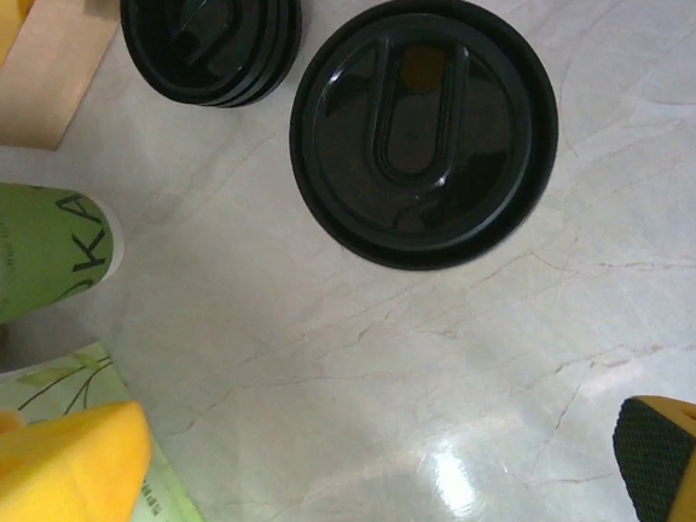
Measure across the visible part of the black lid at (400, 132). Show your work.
True span: about 8.5 cm
Edge pixels: (290, 132), (556, 132)
Apparent span = 556 - 290 = 266 px
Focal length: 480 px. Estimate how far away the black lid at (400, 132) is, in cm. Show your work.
Distance from the camera = focal length * true span / apparent span = 480 * 8.5 / 266 = 15.3 cm
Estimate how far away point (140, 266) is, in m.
0.310
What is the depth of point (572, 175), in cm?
25.0
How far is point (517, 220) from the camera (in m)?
0.147
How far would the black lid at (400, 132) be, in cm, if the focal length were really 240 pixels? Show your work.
Distance from the camera = focal length * true span / apparent span = 240 * 8.5 / 266 = 7.7 cm
